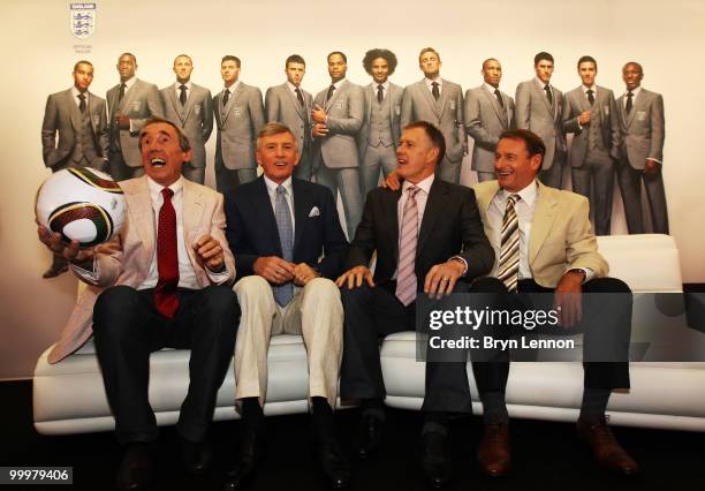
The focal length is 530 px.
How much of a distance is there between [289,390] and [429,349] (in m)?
0.66

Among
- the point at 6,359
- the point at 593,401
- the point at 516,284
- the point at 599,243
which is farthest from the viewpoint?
the point at 6,359

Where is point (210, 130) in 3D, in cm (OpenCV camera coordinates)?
(-96, -78, 360)

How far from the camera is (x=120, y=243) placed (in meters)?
2.27

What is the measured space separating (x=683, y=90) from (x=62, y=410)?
13.9 feet

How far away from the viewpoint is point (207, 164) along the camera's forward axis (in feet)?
11.9

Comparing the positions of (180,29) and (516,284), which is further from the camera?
(180,29)

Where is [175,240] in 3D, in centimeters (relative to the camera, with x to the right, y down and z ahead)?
(-78, -2, 235)

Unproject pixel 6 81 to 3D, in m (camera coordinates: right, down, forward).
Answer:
(-2.24, -1.06, 3.44)

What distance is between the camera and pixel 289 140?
104 inches

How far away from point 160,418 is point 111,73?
2422 millimetres

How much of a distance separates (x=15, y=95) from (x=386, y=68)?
2438 millimetres

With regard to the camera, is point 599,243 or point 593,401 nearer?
point 593,401

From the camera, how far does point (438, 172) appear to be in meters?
3.71

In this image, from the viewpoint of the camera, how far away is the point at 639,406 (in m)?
2.07

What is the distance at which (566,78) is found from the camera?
375 centimetres

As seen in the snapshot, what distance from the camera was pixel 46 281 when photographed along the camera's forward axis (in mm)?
3535

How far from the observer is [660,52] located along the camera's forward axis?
375 cm

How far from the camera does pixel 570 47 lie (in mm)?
3742

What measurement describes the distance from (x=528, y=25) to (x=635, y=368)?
2591mm

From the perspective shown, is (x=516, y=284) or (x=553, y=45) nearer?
(x=516, y=284)

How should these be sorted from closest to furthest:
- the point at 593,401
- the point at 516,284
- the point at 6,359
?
the point at 593,401, the point at 516,284, the point at 6,359

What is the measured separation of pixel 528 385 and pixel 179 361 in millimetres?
1424
